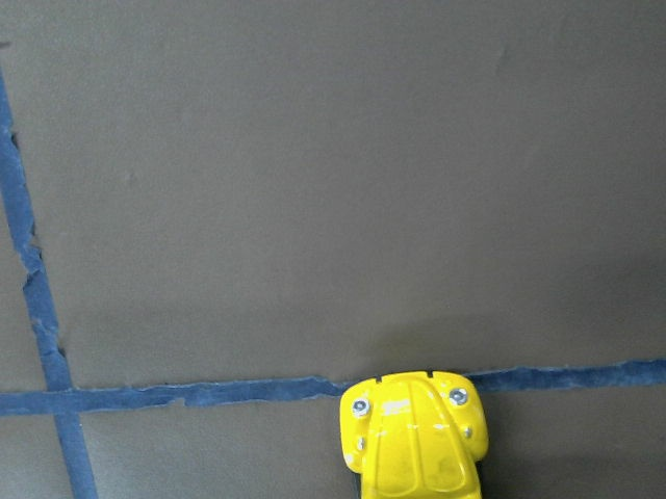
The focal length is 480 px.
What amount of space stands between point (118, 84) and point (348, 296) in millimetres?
103

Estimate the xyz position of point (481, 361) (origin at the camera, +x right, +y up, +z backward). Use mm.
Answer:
(52, -38, -169)

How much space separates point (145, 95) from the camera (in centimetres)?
15.8

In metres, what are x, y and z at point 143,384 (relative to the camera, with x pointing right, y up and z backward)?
(-0.070, -0.049, -0.179)

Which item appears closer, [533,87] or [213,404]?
[533,87]

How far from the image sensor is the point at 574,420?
0.563 feet

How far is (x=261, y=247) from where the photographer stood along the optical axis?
0.544ft

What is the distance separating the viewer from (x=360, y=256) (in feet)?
0.539

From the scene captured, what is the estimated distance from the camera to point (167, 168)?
16.2 centimetres

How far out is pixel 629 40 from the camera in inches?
5.73

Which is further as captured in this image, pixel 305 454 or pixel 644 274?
pixel 305 454

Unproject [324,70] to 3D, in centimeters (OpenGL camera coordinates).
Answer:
(-0.3, 5.8, -15.3)

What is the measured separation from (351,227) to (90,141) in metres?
0.092

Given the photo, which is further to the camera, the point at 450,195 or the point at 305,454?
the point at 305,454

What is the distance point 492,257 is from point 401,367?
0.164ft

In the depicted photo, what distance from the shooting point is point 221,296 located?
6.71 inches

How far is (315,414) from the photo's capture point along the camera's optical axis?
0.582 feet

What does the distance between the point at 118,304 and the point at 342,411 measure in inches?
3.47

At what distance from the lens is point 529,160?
0.155m

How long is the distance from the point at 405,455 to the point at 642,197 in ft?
0.366

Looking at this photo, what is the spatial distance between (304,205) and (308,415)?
3.04 inches
